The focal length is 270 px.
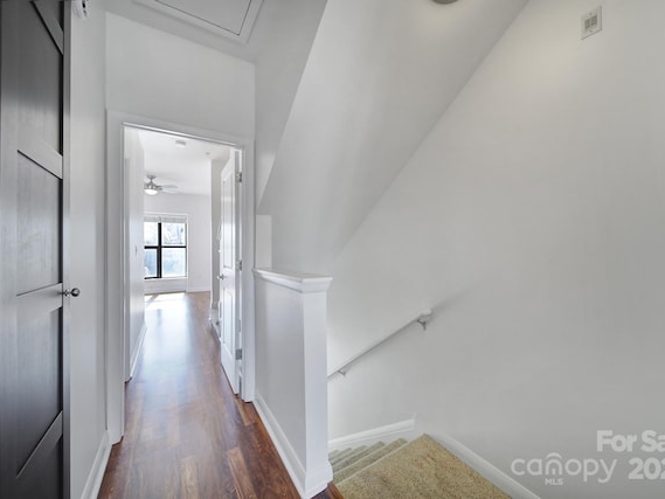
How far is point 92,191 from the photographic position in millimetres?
1452

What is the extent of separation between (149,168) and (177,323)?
2.81 m

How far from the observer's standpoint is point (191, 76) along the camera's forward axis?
76.1 inches

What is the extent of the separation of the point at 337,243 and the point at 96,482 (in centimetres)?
219

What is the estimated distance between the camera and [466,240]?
5.52ft

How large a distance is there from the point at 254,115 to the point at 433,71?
133 centimetres

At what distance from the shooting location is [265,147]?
1.91 metres

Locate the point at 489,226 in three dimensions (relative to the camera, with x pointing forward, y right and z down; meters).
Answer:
(1.56, 0.93, -0.14)

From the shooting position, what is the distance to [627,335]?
1060 mm

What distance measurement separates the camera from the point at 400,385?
2219mm

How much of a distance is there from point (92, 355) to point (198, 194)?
6.89m

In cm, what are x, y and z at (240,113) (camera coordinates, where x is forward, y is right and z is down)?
(211, -69, -103)

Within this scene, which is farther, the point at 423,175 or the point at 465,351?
the point at 423,175

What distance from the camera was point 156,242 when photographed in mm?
7408

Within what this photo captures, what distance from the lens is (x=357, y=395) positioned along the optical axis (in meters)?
2.80

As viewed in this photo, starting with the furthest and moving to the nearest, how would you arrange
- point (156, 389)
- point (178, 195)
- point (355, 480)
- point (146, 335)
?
point (178, 195) > point (146, 335) > point (156, 389) > point (355, 480)

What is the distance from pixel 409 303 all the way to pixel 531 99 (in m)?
1.48

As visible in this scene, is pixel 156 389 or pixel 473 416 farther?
pixel 156 389

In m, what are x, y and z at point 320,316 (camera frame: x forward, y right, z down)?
(1.37, -0.05, 0.34)

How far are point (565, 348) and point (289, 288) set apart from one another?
1.38 meters

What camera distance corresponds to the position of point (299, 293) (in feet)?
4.44

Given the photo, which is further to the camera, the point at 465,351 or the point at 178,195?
the point at 178,195

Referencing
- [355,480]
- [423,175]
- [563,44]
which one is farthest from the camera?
[423,175]
